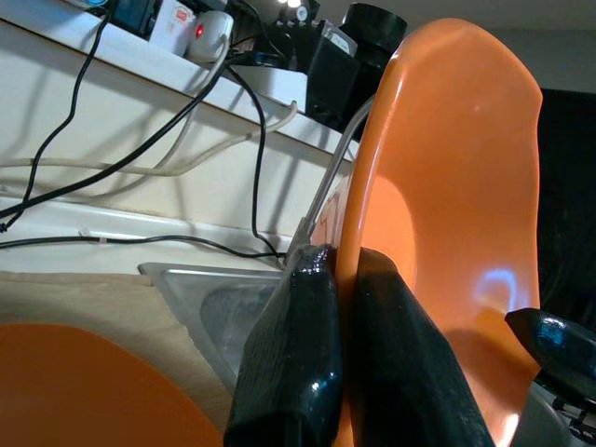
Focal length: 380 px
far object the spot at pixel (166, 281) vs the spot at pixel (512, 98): The spot at pixel (166, 281)
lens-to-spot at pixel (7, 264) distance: 14 inches
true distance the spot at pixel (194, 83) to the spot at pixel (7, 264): 10 inches
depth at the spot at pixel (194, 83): 17 inches
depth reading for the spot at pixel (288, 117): 19 inches
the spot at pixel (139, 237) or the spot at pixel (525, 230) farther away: The spot at pixel (139, 237)
